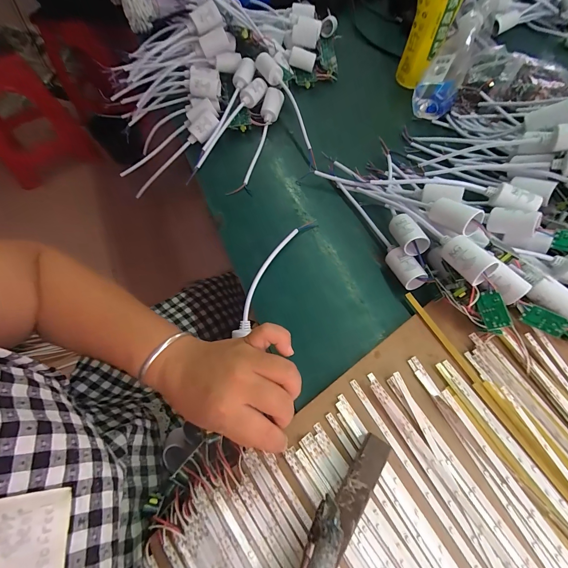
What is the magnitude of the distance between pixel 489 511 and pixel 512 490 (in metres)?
0.025

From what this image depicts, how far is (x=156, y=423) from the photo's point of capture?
1.149 feet

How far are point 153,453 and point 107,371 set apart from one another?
0.531 ft

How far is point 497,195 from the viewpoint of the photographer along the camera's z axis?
1.059 feet

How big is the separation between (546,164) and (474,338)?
21.8 cm

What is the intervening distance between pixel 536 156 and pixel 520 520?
0.358m

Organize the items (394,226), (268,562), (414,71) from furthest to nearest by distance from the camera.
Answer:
(414,71), (394,226), (268,562)

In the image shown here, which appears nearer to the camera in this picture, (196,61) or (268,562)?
(268,562)

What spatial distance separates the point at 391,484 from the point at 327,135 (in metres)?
0.590

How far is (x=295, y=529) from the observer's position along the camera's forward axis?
0.240m

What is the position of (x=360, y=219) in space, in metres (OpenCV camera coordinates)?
(0.104, -0.088, 0.394)

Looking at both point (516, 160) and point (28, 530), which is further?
point (516, 160)

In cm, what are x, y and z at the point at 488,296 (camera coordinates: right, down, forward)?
(19.5, 1.1, 27.8)

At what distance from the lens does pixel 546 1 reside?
0.557 m

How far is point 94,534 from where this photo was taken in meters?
0.194

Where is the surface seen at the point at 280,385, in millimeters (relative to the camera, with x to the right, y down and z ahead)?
(-2, 83, 246)

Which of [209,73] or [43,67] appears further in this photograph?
[43,67]

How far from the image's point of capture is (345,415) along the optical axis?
0.888ft

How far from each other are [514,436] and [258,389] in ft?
0.738

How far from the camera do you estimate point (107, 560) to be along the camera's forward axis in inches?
7.59

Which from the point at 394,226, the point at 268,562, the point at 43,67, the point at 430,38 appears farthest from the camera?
the point at 43,67

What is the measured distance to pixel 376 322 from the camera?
0.317 metres

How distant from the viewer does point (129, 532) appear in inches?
10.34
